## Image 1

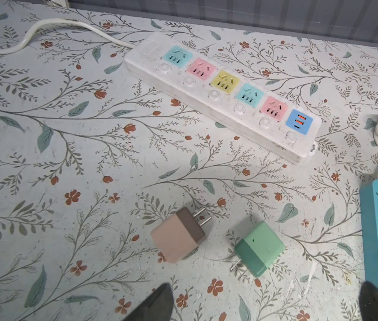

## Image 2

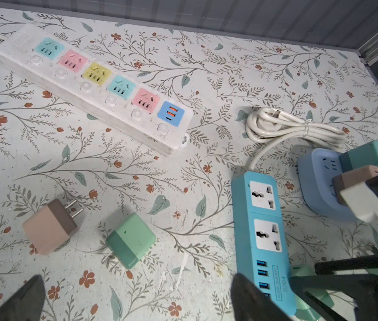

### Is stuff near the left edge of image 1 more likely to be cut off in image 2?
yes

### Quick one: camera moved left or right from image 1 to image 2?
right

